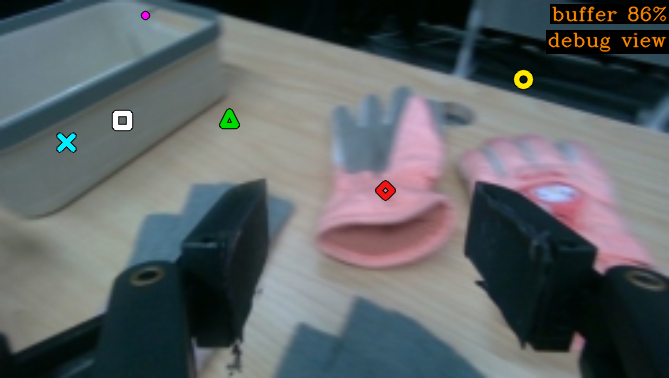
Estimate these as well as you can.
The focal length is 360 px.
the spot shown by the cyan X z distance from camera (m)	0.281
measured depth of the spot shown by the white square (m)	0.317
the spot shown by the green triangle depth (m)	0.399
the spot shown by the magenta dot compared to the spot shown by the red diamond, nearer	spot shown by the red diamond
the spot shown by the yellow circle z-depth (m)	1.633
